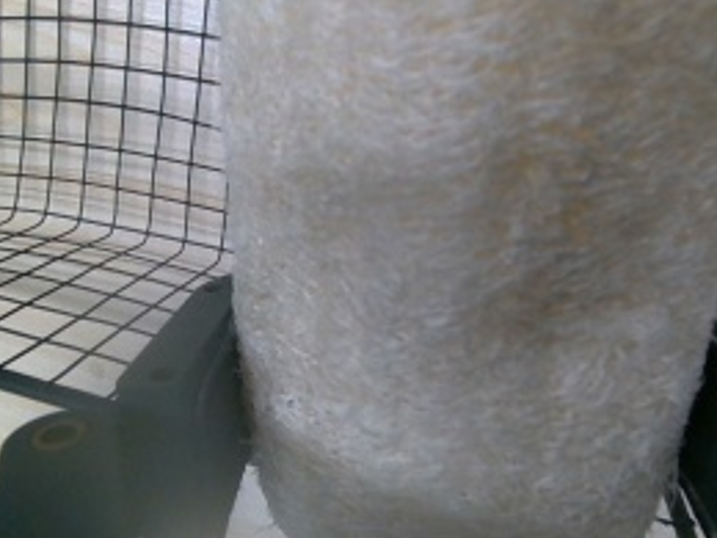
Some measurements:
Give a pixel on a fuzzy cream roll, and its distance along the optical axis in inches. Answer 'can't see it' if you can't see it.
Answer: (489, 260), 2.1 inches
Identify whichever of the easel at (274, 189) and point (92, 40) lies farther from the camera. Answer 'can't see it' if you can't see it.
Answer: can't see it
